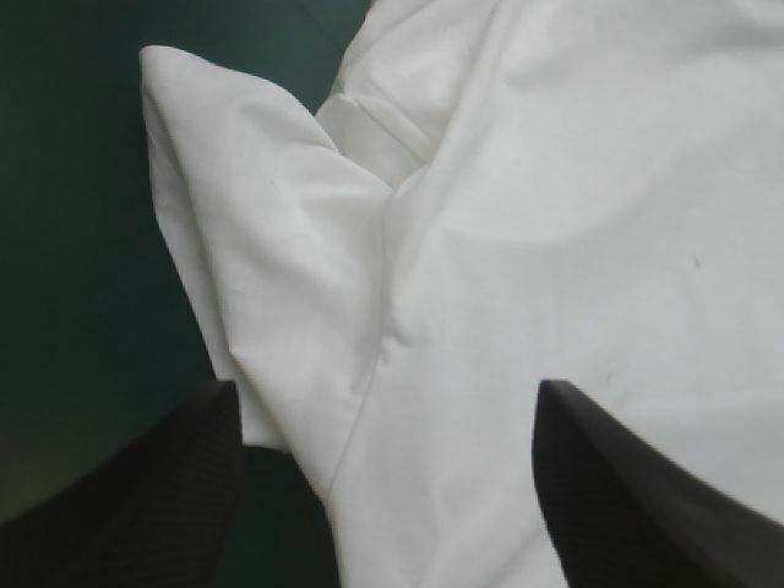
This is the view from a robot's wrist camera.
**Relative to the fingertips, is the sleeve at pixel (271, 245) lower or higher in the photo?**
higher

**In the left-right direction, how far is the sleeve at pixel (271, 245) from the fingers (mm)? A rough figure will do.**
left: 45

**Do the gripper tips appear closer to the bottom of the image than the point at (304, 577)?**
no

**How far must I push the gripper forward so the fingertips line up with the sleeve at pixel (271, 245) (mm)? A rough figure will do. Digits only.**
119

